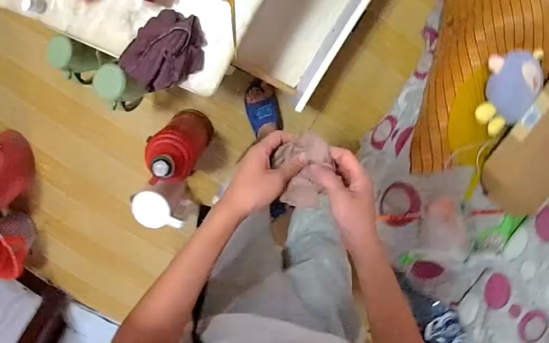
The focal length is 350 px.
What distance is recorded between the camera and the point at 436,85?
80.7cm

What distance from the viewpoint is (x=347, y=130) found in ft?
3.901

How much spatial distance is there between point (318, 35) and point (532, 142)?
0.662 meters

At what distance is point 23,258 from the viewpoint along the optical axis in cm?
124.0

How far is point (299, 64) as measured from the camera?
37.27 inches

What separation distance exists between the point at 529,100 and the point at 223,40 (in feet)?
2.340

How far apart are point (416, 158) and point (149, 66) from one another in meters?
0.659

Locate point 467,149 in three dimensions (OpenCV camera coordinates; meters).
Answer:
(0.480, -0.057, 0.772)

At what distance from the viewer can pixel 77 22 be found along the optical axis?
0.610 m

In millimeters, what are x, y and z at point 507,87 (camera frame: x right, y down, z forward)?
(540, -203, 663)

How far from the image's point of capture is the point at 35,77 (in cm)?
111.8

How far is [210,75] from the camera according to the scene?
2.134 feet

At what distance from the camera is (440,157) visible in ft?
2.619

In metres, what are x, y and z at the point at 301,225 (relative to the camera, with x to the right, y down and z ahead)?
(0.054, 0.111, 0.701)

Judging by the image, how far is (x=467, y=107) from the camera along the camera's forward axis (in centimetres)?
73.8
